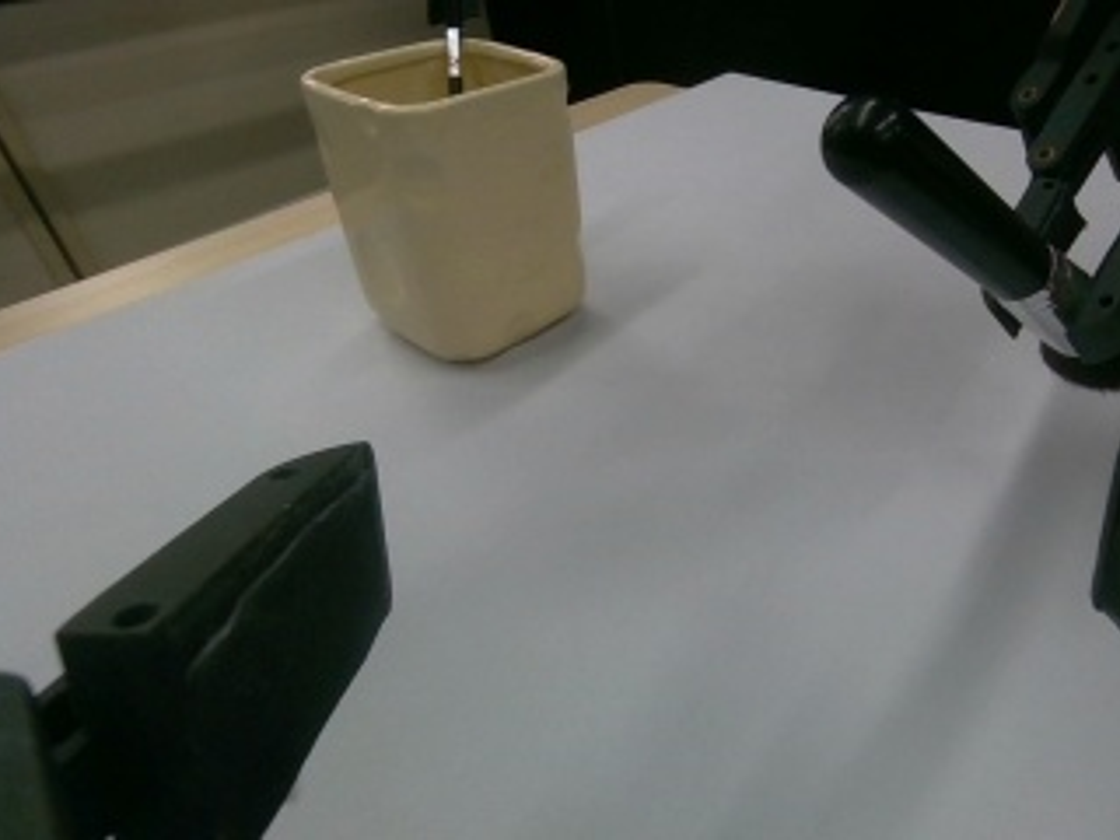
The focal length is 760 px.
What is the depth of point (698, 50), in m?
1.086
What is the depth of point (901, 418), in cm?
29.3
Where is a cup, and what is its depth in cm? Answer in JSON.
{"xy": [449, 166], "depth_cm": 26.5}
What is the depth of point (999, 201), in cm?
15.3
